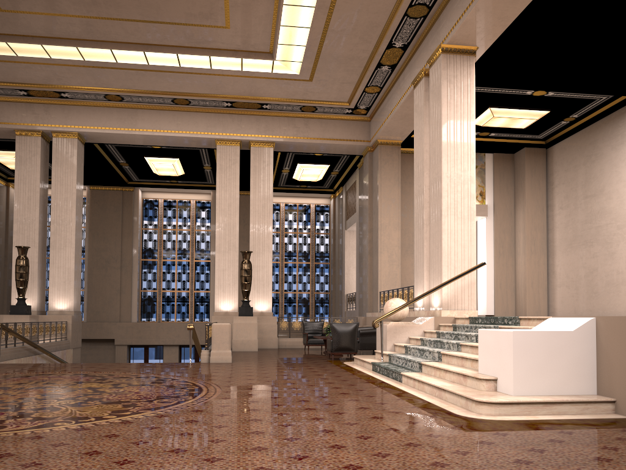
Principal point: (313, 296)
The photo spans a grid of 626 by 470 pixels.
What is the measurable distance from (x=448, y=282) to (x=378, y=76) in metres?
6.95

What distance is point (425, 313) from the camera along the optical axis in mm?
11365

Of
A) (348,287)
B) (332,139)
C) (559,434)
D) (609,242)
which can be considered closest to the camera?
(559,434)

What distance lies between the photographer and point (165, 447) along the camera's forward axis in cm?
388

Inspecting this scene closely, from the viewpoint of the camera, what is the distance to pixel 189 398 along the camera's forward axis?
245 inches

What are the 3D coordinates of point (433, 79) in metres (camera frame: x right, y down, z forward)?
(2.49, -4.50, 11.16)

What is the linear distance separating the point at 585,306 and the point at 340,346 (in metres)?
7.91

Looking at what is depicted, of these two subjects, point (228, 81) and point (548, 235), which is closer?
point (228, 81)

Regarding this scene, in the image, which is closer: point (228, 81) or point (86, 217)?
point (228, 81)

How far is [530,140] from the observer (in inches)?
663

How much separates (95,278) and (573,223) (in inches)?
705

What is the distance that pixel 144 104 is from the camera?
15993mm

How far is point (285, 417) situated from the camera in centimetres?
504

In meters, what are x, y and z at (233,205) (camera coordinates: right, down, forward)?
(-2.42, -2.78, 16.47)

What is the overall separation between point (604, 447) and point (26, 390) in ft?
21.1

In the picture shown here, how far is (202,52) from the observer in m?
13.1

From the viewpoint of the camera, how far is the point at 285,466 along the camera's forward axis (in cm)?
340

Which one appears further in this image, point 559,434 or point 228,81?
point 228,81

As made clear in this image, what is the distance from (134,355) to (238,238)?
29.8ft

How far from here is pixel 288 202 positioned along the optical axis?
2409cm

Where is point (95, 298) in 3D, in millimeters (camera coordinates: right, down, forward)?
(-8981, 60, 22256)

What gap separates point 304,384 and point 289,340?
884 centimetres

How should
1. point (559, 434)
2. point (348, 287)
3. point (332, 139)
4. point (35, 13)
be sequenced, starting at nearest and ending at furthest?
point (559, 434)
point (35, 13)
point (332, 139)
point (348, 287)
